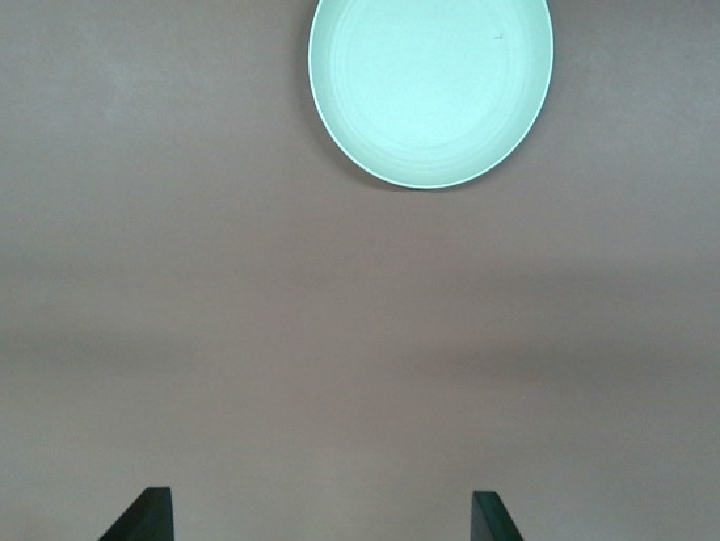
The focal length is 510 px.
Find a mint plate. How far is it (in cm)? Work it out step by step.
Position in the image: (430, 86)
Edges: (312, 95), (546, 95)
Size in pixels = 546 - 312 = 234 px
Physical size ~ 22.3 cm
Depth = focal length * physical size / size in pixels = 510 * 22.3 / 234 = 48.6 cm
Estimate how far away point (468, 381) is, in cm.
59.7
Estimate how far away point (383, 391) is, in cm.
60.0
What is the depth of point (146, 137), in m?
0.509
